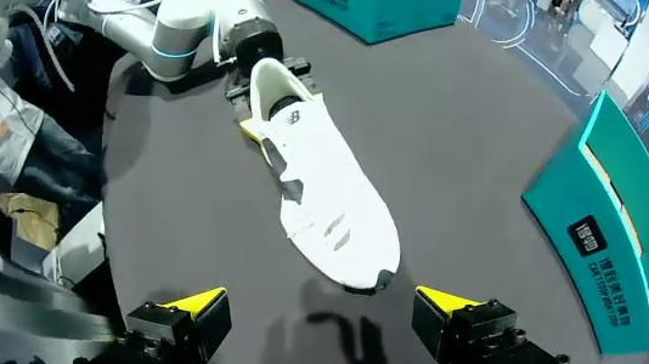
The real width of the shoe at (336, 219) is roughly 9 centimetres.
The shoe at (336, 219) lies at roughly 24 centimetres from the camera.
